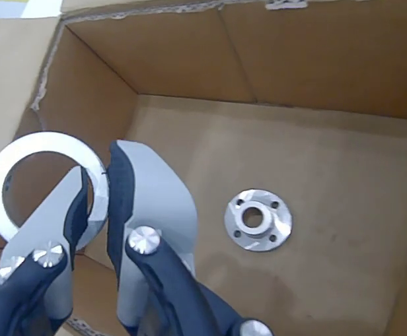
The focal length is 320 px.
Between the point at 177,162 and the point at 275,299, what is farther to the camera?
the point at 177,162

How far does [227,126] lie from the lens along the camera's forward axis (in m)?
0.358

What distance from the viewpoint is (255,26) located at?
231mm

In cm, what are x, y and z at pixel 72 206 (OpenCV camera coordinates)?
(-4.3, 1.3, 9.6)

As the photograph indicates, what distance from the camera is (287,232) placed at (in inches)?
12.00

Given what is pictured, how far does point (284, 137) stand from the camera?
13.24 inches

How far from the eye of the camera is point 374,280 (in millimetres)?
285

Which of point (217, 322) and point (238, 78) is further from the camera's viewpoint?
point (238, 78)

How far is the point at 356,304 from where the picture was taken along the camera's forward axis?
11.14 inches

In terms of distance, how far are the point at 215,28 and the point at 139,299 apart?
0.213 metres

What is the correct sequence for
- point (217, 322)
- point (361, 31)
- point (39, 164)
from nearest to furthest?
point (217, 322), point (361, 31), point (39, 164)

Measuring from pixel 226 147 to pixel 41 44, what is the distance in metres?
0.214

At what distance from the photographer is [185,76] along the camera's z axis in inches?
12.99

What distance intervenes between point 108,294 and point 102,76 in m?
0.229

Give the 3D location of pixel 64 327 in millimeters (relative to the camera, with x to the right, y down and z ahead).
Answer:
(-88, 105, 184)

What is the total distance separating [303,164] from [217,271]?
5.11 inches

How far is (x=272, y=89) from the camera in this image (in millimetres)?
318

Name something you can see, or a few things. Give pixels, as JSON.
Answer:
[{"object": "metal ring", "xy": [50, 143]}]
